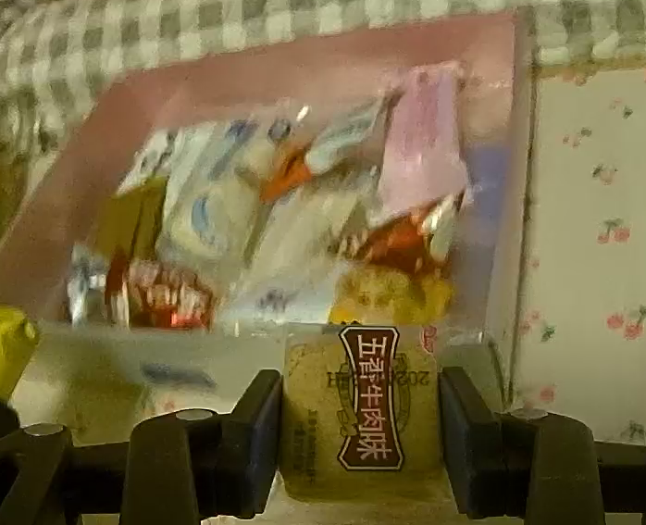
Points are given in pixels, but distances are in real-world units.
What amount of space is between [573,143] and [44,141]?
358mm

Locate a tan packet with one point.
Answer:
(361, 418)

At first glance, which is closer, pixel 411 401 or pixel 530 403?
pixel 411 401

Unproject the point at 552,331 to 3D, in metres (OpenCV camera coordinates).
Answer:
(0.085, 0.026, 0.246)

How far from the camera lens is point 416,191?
0.936ft

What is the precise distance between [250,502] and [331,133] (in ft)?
0.78

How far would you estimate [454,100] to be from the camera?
0.31 m

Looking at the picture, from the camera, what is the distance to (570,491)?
7.4cm

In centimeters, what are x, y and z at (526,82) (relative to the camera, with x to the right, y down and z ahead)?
(9.3, -8.2, 30.0)

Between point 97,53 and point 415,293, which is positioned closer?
point 415,293

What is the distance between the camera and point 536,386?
23.3 cm

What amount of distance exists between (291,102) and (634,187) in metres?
0.20

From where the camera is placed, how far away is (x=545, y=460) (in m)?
0.08

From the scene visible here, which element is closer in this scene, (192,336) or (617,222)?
(192,336)

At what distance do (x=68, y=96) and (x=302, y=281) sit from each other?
11.67 inches

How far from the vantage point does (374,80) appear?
0.37 m

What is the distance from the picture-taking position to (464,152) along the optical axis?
0.33 metres

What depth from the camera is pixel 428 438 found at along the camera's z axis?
0.413ft
